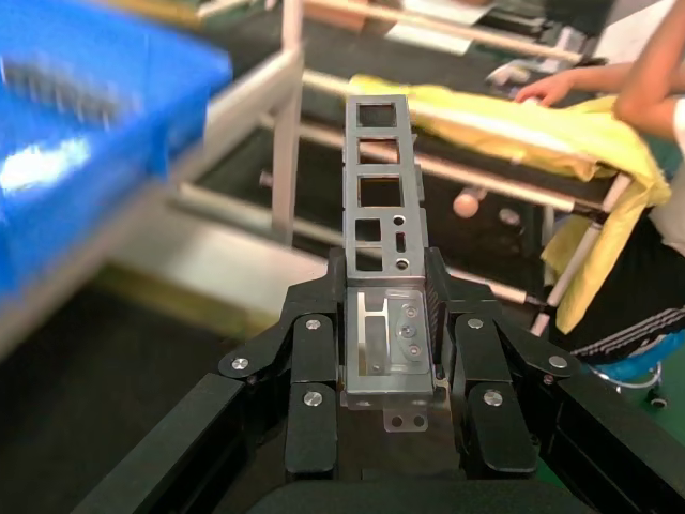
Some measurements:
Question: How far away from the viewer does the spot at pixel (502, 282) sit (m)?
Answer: 1.307 metres.

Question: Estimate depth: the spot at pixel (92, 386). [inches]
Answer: 16.3 inches.

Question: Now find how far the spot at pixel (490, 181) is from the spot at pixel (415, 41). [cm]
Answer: 76.4 centimetres.

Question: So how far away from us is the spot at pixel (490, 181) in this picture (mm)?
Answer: 977 millimetres.

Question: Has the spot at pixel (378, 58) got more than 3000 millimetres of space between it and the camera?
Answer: No.

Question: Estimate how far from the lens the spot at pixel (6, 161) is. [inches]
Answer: 11.6 inches.

